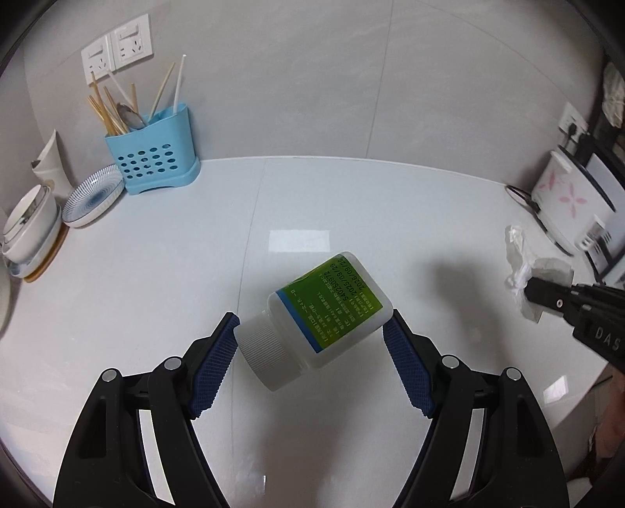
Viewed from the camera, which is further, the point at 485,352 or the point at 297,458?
the point at 485,352

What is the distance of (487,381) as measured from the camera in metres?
0.063

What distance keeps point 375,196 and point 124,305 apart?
40.0 centimetres

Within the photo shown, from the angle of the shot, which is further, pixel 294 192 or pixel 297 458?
pixel 294 192

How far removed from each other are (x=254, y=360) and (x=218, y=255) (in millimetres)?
219

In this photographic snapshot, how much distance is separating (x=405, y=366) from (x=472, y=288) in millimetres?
262

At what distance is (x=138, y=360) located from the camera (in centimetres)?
19.8

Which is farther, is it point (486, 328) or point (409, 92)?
point (409, 92)

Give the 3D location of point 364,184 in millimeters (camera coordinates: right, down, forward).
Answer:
(92, -124, 390)

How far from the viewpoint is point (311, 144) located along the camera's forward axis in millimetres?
414

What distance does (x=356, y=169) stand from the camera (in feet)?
1.372

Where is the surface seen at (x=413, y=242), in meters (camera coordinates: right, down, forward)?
(0.145, -0.020, 0.316)

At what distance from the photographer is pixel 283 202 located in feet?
1.153

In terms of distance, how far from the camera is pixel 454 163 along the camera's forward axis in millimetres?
435

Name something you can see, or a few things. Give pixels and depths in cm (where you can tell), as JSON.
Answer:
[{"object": "blue cutlery holder", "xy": [150, 156], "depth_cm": 31.2}, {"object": "white bottle", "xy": [324, 320], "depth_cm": 9.9}, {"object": "striped dish", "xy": [92, 199]}]

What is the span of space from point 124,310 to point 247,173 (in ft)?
0.973

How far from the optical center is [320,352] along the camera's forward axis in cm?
9.4

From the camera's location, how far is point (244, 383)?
200 mm
